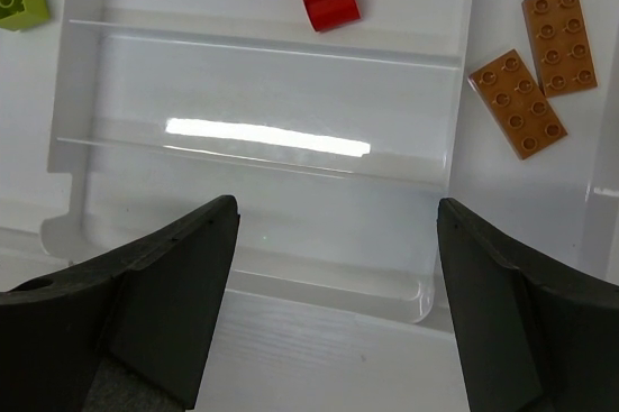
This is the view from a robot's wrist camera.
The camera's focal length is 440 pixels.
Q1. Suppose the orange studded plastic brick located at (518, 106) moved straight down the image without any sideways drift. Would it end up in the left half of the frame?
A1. no

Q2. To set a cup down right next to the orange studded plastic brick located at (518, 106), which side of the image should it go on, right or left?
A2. right

